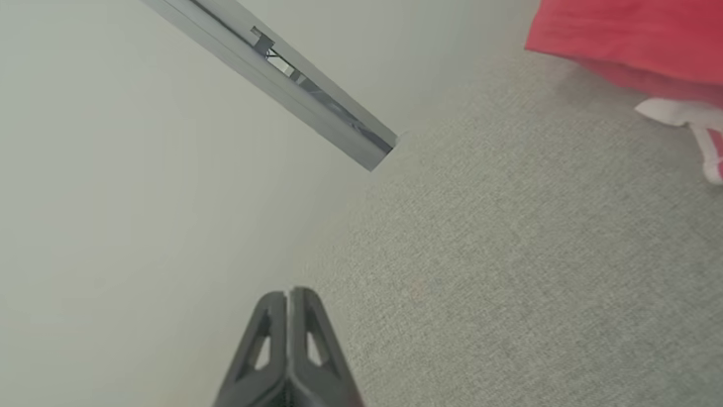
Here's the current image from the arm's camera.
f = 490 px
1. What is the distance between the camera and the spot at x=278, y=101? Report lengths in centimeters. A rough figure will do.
approx. 72 centimeters
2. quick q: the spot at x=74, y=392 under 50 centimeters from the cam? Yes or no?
no
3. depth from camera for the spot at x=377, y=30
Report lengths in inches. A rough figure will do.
approx. 28 inches
